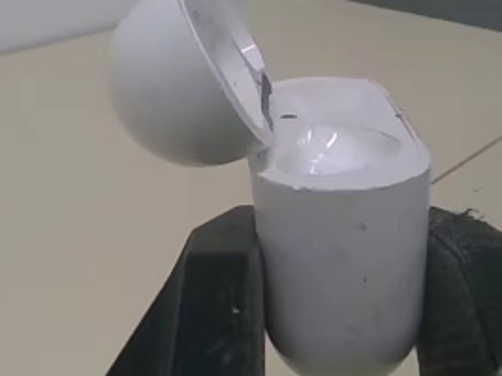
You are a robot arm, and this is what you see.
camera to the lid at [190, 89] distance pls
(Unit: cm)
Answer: Roughly 7.7 cm.
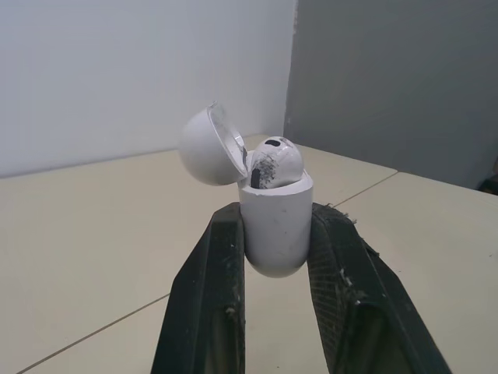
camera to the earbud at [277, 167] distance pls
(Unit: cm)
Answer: Roughly 7.7 cm.
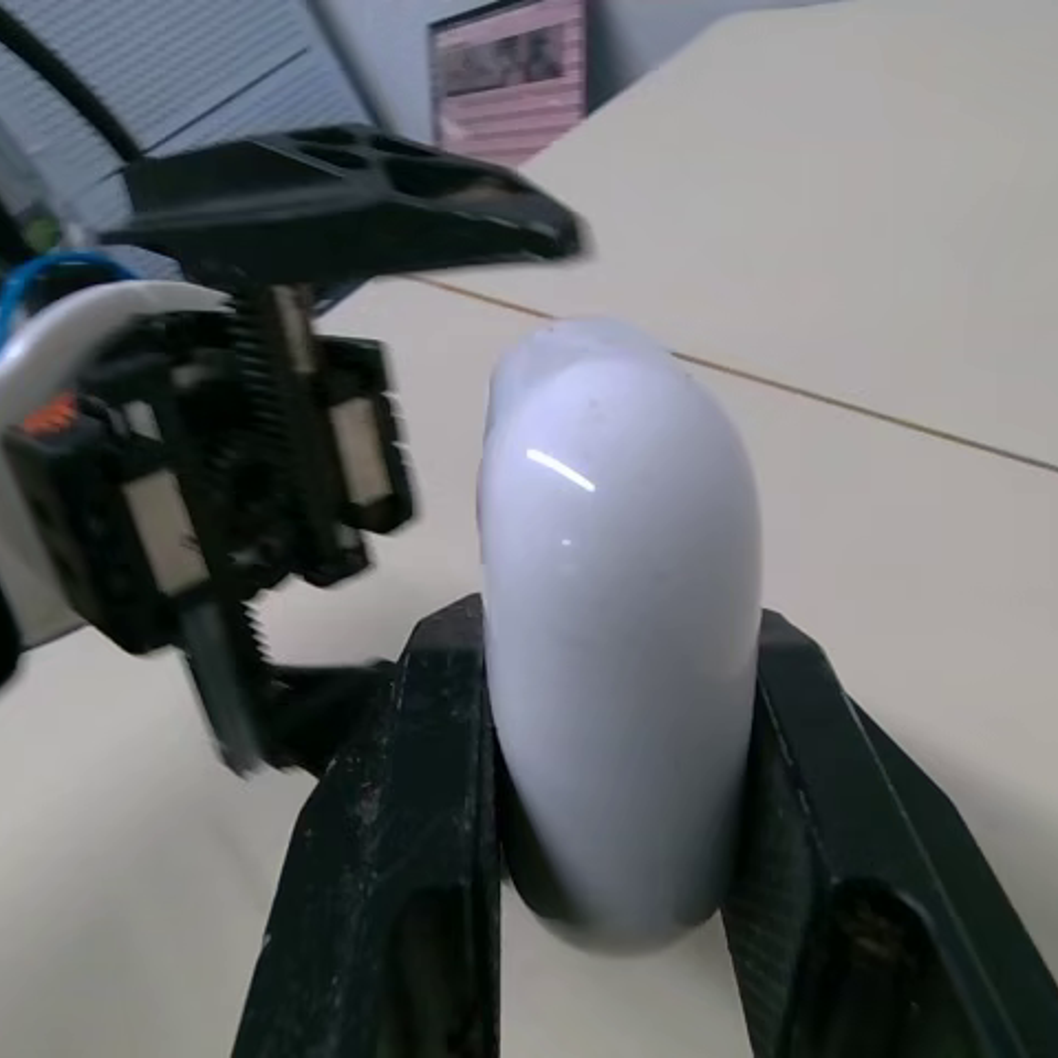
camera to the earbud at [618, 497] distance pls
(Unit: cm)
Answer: Roughly 6.0 cm.
